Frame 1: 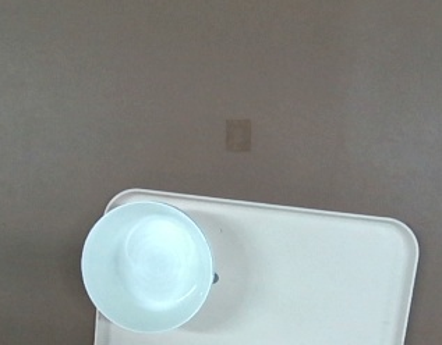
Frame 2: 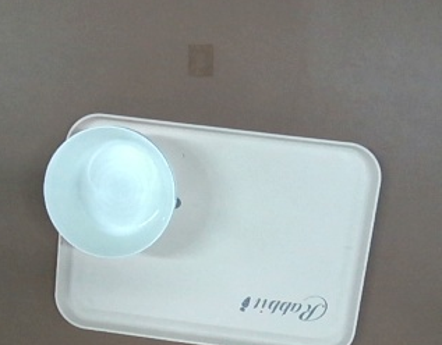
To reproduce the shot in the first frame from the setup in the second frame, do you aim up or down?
Up.
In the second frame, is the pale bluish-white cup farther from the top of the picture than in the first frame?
No.
